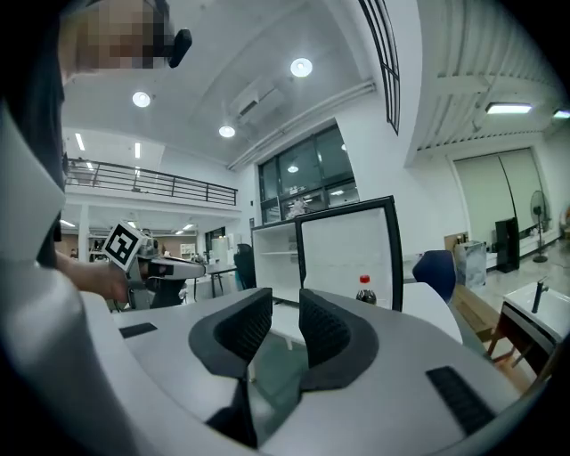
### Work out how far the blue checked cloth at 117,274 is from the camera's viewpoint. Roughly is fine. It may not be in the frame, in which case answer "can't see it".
can't see it

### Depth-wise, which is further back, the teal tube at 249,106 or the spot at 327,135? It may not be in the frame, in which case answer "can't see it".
can't see it

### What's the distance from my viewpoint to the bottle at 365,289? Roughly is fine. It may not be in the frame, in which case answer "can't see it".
1 ft

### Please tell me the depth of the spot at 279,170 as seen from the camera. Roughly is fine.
16 ft

